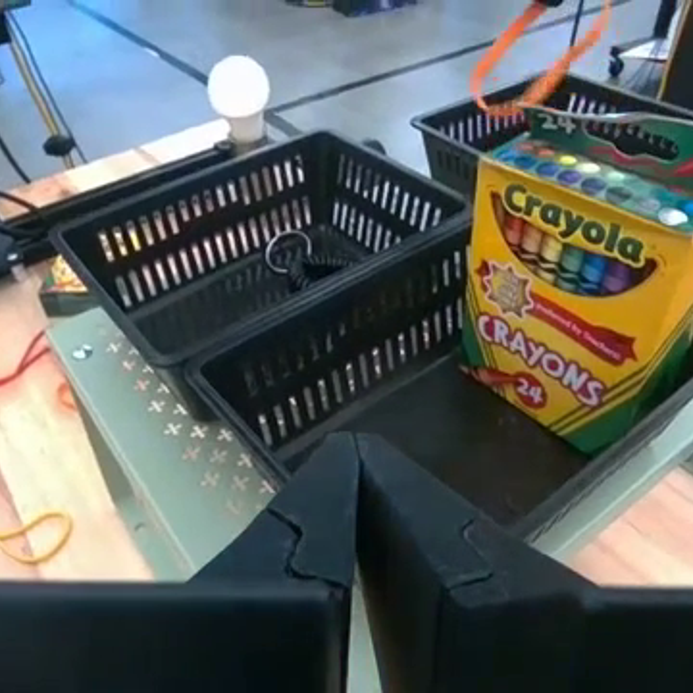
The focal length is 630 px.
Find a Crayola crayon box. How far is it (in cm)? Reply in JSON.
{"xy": [609, 218], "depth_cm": 17.7}
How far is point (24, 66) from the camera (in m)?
1.183
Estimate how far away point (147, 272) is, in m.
0.304
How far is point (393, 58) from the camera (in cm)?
346.4
